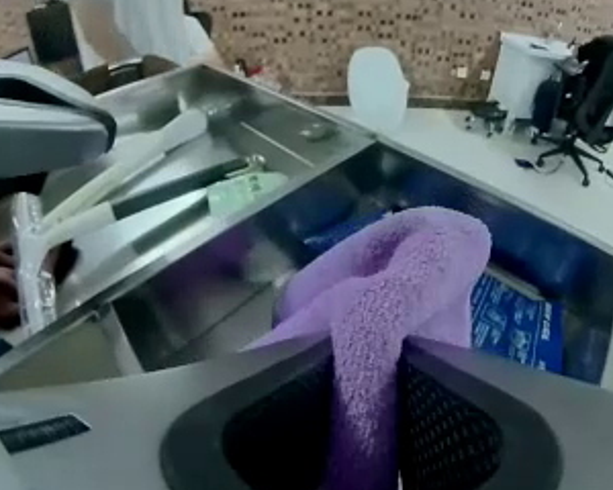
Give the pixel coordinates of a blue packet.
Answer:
[517,321]

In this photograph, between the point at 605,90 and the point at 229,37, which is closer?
the point at 605,90

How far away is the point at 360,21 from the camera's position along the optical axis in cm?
257.2

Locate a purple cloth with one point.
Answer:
[366,305]

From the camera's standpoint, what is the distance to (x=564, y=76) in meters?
1.729

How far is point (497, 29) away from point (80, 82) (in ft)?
11.842

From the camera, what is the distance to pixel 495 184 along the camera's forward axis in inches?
85.32

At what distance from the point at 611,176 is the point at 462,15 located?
2.239 m

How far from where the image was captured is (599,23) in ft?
6.384

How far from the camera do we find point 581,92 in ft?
5.333

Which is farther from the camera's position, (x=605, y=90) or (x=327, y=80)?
(x=327, y=80)

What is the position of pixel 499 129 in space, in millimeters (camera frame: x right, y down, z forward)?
(1947, -1123, 2588)

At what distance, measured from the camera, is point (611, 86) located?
4.552 ft

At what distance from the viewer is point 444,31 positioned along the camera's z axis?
249.4cm

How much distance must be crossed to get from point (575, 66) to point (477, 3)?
1251 mm

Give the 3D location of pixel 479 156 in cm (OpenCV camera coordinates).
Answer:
(154.5, -76.4, 241.5)

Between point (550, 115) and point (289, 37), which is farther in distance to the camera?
point (289, 37)

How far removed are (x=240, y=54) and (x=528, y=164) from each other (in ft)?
10.423

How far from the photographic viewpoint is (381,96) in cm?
258.4
